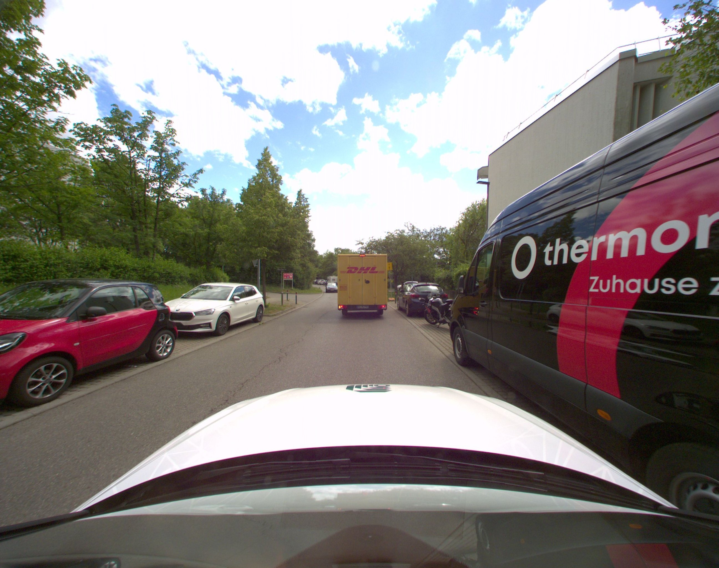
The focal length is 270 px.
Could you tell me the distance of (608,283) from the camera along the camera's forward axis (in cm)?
185

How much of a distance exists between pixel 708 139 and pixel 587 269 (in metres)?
0.91

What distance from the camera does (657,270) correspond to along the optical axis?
5.06 ft

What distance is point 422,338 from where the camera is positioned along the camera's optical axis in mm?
7346

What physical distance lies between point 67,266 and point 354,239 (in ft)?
66.0

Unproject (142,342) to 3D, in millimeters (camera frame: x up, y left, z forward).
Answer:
(-1057, 3952, 4800)

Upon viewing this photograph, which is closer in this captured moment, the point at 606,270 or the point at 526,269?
the point at 606,270

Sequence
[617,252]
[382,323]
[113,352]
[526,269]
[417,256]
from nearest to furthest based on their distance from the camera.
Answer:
1. [617,252]
2. [526,269]
3. [113,352]
4. [382,323]
5. [417,256]

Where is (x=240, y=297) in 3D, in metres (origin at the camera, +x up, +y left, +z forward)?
(-0.48, 4.01, 8.67)

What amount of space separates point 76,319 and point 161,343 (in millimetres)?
1574

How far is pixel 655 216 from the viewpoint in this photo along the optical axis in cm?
159

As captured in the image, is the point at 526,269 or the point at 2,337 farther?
the point at 2,337

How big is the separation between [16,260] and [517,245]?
1406 centimetres

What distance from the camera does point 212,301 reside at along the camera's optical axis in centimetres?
782

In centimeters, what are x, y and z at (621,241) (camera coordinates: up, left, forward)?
(26, -170, 178)

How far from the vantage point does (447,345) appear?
6.35 m

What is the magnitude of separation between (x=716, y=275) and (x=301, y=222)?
1334cm

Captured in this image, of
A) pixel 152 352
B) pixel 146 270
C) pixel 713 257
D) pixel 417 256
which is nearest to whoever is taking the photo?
pixel 713 257

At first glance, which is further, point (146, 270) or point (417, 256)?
point (417, 256)

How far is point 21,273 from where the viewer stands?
865 cm

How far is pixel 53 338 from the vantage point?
3.48 meters

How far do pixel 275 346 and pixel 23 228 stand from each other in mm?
26603

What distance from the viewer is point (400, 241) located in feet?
79.9
